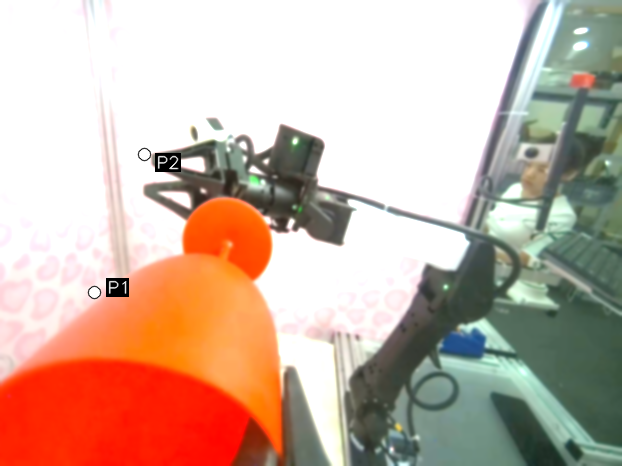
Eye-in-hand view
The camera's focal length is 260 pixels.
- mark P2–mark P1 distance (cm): 42.0
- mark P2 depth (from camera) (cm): 70.8
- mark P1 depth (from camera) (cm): 70.8
